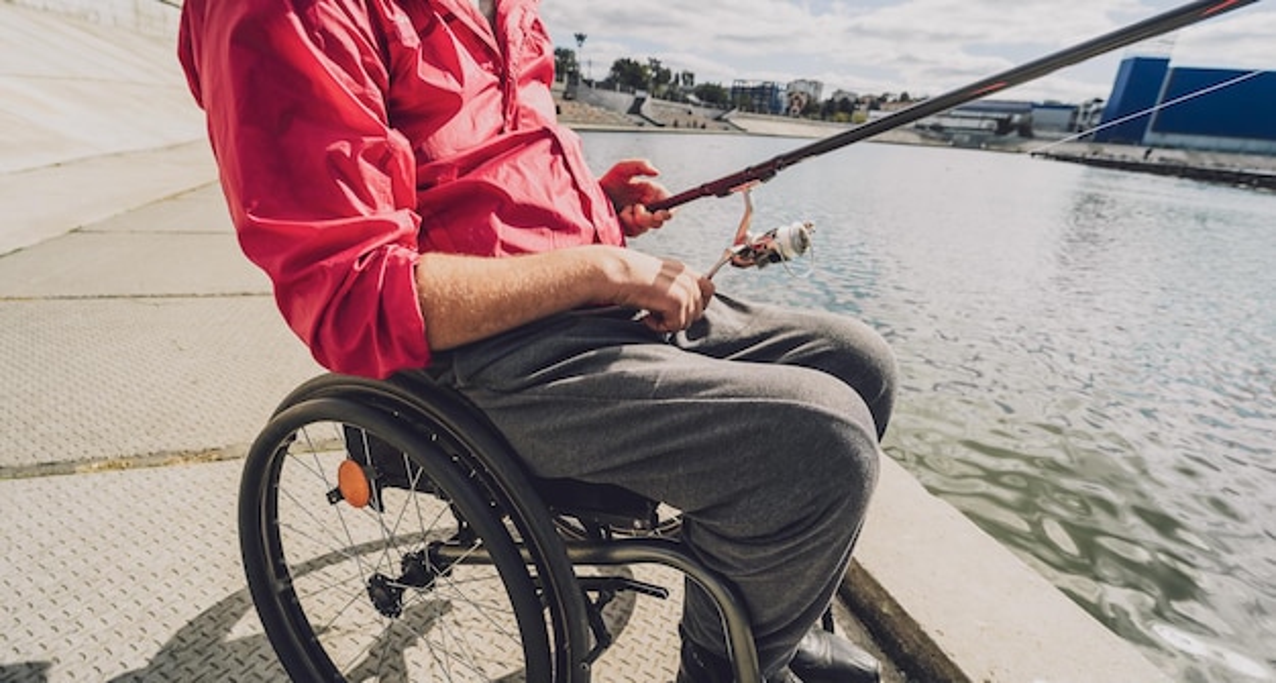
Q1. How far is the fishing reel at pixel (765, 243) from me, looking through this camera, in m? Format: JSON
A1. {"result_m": 0.824}

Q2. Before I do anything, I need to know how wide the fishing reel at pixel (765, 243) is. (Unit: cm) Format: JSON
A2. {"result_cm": 8.1}

